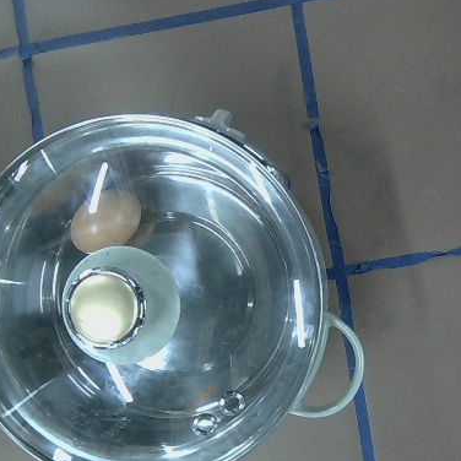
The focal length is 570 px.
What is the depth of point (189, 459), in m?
0.369
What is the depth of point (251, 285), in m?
0.430
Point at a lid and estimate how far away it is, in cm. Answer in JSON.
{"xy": [141, 269], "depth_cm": 32.0}
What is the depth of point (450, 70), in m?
0.478
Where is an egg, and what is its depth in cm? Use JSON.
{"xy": [106, 223], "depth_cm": 41.9}
